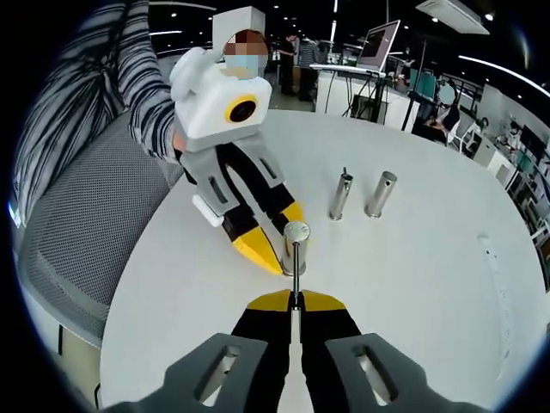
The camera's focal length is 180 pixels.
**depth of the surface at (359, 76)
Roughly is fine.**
19 inches.

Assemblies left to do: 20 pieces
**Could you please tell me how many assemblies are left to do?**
There are 20 pieces left to do.

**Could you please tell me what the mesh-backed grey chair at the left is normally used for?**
It is normally used for sitting on.

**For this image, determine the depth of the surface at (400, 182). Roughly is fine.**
11 inches.

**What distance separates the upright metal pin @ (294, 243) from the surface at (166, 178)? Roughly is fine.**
11 inches.

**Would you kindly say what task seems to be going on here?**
Fitting a thin rod into a metal part

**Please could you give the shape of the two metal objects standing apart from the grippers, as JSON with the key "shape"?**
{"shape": "cylindrical"}

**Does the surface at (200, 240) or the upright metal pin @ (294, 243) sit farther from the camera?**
The surface at (200, 240).

